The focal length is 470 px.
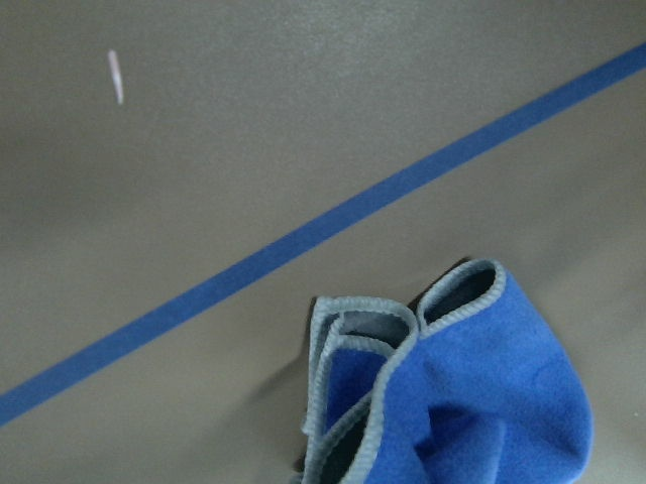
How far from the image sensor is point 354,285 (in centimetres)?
19.0

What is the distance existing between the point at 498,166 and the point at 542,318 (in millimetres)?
85

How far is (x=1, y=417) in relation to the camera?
0.521 ft

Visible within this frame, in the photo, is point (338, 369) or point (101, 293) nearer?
point (101, 293)

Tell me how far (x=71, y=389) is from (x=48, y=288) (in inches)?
1.53

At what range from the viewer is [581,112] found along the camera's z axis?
20.1 cm

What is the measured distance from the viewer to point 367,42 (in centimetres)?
16.2

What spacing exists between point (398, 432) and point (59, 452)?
0.123 meters

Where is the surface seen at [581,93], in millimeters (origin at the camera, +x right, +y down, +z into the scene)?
(109, -63, 198)

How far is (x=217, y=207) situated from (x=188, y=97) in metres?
0.037

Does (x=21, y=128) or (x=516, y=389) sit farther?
(x=516, y=389)

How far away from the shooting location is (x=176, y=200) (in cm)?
15.7

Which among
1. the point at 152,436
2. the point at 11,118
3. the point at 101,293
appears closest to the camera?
the point at 11,118

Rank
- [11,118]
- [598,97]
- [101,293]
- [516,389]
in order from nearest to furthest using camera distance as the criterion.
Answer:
[11,118]
[101,293]
[598,97]
[516,389]

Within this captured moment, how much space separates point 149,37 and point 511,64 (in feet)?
0.437

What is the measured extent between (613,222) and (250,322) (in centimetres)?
18.0

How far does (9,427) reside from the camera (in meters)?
0.161

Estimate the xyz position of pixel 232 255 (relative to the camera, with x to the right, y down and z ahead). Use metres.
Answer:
(-0.033, 0.005, 0.169)

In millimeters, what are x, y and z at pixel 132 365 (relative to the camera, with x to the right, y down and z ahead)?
(-69, 45, 169)

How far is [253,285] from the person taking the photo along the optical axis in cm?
17.5

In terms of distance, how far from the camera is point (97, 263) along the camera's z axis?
0.507ft

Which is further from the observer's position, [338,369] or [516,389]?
[516,389]

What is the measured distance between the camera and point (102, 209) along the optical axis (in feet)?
0.492
